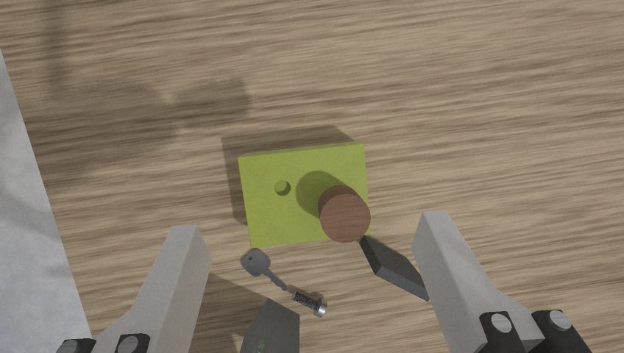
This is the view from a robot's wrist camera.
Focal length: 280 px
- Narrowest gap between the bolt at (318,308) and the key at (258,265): 7 mm
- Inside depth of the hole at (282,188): 7 mm
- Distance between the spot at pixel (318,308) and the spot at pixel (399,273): 108 mm
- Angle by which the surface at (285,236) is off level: 0°
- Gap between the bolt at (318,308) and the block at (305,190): 68 mm
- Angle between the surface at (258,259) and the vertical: 90°
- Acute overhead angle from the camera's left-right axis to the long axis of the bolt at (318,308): 28°
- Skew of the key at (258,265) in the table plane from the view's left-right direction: 46°
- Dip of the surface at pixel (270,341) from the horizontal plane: 90°
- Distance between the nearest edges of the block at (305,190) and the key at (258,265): 18 mm
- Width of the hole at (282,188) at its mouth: 15 mm
